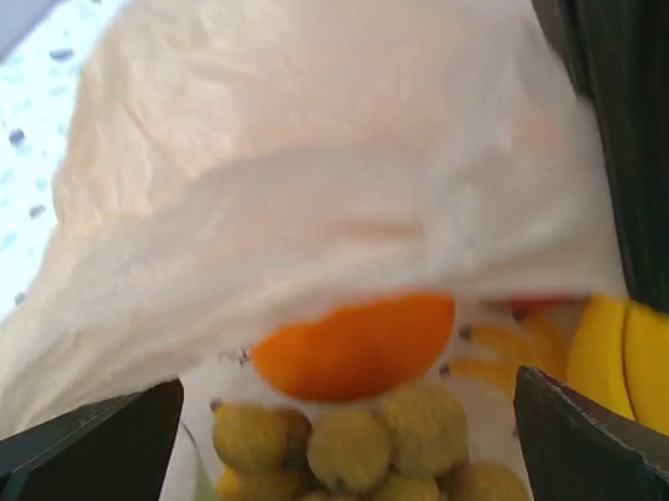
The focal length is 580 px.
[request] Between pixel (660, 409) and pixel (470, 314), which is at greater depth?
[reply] pixel (470, 314)
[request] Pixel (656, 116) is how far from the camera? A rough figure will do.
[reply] 66 mm
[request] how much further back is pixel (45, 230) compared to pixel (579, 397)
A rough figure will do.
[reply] 262 mm
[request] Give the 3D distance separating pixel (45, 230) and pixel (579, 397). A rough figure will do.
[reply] 353 mm
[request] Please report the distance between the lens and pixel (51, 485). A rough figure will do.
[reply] 90 mm
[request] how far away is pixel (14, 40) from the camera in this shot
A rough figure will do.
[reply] 512 mm
